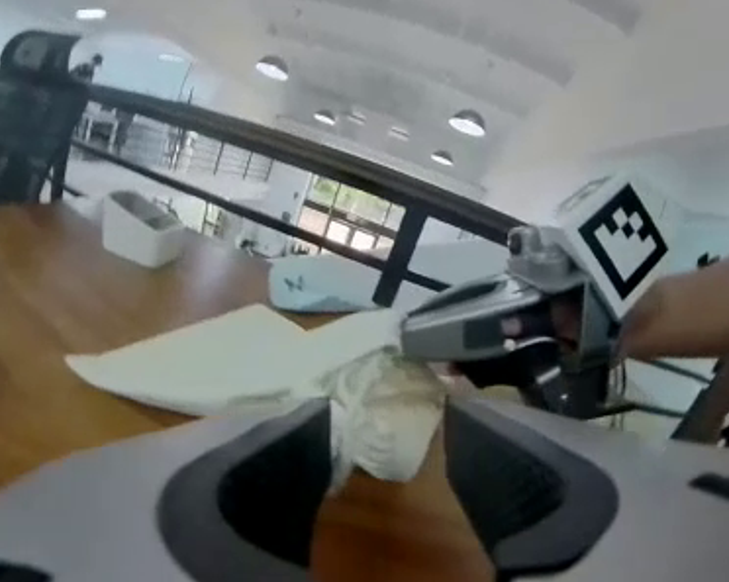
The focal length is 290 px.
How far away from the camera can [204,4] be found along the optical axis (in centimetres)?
281.9

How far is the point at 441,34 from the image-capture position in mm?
3160

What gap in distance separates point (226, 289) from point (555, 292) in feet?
1.500

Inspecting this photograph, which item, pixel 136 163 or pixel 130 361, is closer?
pixel 130 361

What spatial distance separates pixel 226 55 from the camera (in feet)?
13.236

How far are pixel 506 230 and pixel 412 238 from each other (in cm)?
23.2

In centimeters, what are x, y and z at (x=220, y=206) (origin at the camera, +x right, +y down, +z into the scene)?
(-41.8, -23.5, 78.9)

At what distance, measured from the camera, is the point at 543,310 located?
0.527 feet

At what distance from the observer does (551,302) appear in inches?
6.16

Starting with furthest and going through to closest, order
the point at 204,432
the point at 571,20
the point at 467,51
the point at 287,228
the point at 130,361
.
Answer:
the point at 467,51
the point at 571,20
the point at 287,228
the point at 130,361
the point at 204,432

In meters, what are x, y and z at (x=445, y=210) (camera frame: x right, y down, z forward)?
(0.191, -0.188, 0.660)

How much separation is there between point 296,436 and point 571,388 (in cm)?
18.5

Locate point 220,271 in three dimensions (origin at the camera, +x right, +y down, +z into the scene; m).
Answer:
(-0.261, -0.032, 0.510)

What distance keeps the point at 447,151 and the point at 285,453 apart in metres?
6.710

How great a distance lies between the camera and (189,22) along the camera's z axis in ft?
9.790

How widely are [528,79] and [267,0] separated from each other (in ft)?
13.950

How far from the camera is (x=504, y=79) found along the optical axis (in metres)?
3.574

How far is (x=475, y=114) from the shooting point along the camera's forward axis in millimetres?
3308

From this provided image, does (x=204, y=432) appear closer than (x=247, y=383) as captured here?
Yes

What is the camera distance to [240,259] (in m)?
0.596

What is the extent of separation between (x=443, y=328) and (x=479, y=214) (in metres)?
0.564

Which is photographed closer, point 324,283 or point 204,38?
point 324,283

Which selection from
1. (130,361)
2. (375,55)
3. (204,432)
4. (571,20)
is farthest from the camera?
(375,55)
